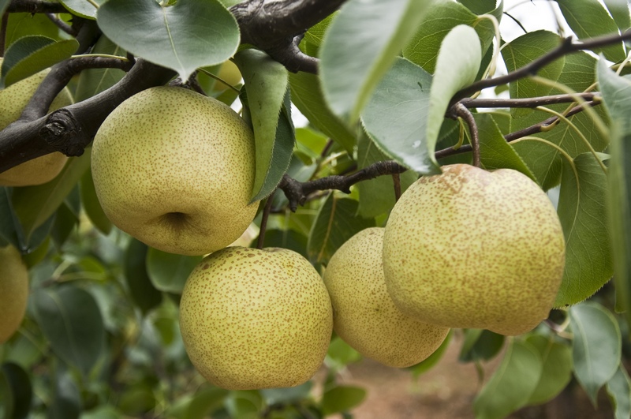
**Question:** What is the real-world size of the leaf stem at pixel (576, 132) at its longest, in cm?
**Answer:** 4.2 centimetres.

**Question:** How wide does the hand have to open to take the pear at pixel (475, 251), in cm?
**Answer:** 8.0 centimetres.

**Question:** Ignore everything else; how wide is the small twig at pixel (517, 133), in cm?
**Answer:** 0.3 centimetres.

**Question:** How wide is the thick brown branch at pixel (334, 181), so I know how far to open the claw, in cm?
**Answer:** 0.8 centimetres.

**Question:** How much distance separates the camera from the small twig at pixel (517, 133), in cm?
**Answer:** 44.6 centimetres.

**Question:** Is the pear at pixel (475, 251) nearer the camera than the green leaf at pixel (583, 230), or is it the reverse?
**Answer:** The pear.

